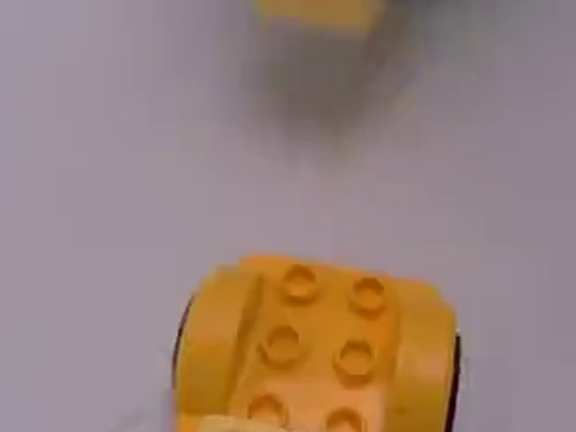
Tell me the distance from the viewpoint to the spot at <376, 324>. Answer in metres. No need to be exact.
0.17 m.

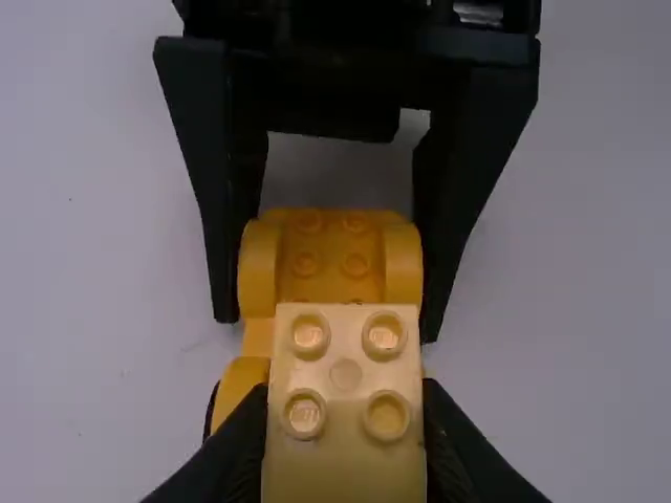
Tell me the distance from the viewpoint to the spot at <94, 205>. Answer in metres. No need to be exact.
0.17 m.

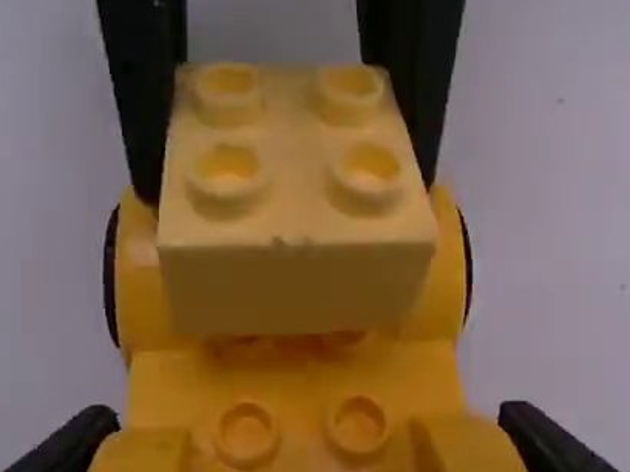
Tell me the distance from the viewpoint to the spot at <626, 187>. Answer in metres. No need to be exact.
0.15 m.

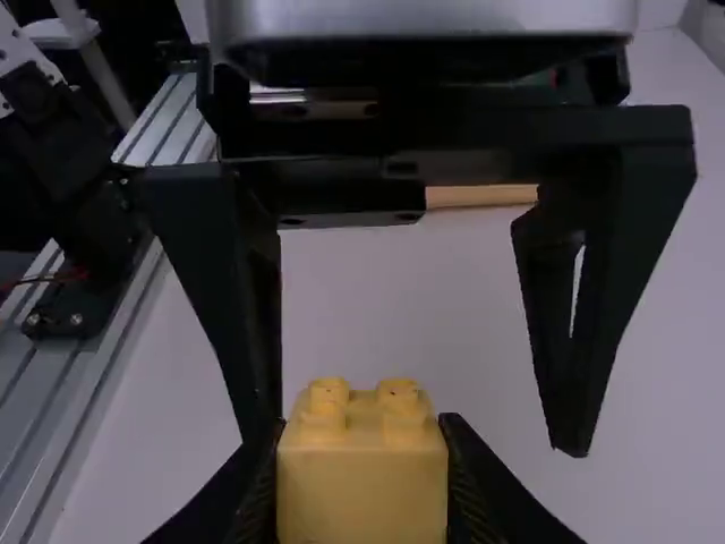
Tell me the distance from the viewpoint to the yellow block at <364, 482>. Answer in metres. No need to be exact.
0.08 m.

